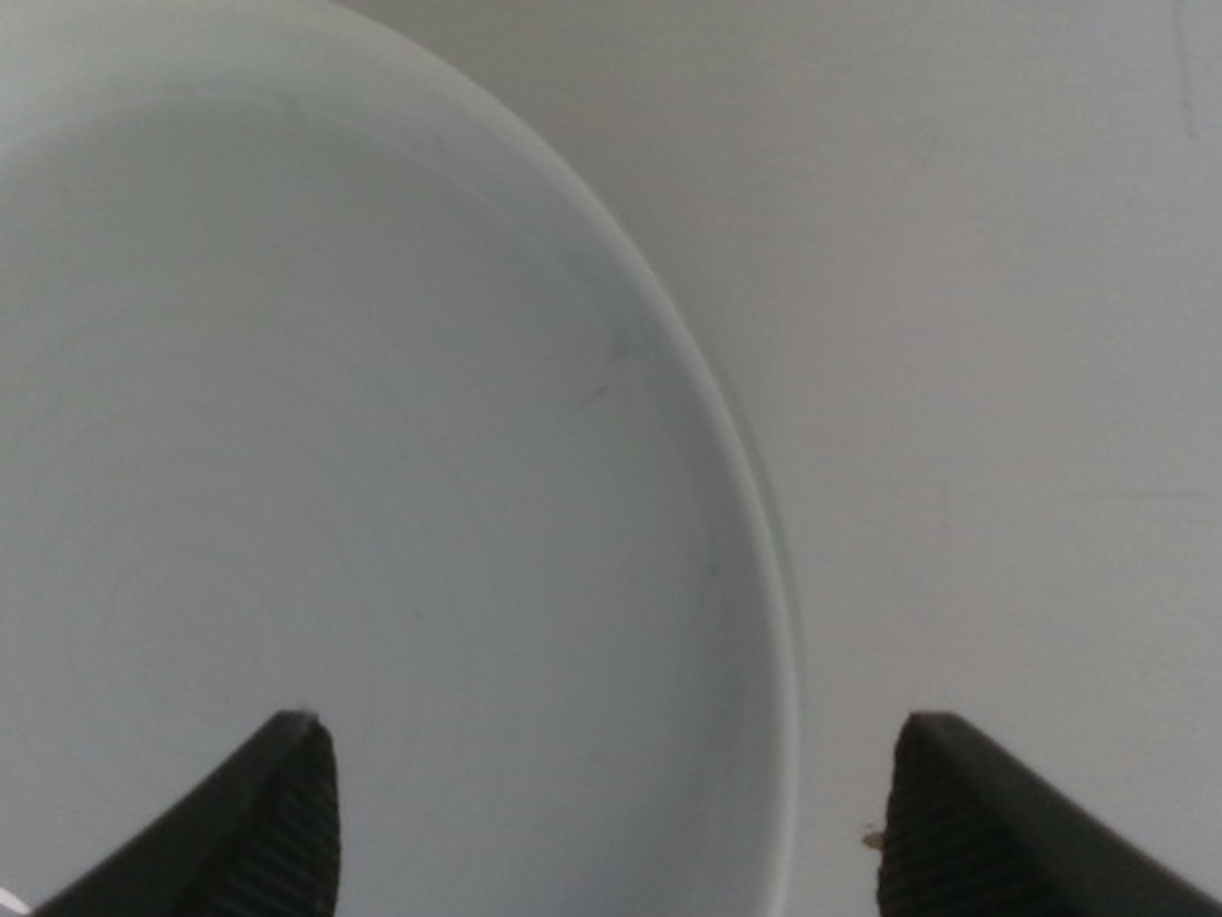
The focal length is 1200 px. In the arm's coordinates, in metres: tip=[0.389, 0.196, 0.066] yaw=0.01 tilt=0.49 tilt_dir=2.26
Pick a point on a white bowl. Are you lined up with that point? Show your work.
White bowl: pixel (213, 415)
Going straight down, the gripper lands at: (701, 727)
Error right in the picture ≈ -0.072 m
Error up in the picture ≈ 0.044 m
Picture right, in the arm's axes = (cos(yaw), sin(yaw)) = (cos(0.01), sin(0.01)) = (1.000, 0.010)
Picture up, in the arm's axes = (-sin(yaw), cos(yaw)) = (-0.010, 1.000)
Move = error right × picture right + error up × picture up = -0.072 × (1.000, 0.010) + 0.044 × (-0.010, 1.000) = (-0.072, 0.043) m
Target = tip + move = (0.389, 0.196) + (-0.072, 0.043) = (0.317, 0.239) m
Distance to move = √((-0.072)² + 0.043²) = 0.084 m
Lined up (within 0.02 m)? 0.084 ≥ 0.02, so no
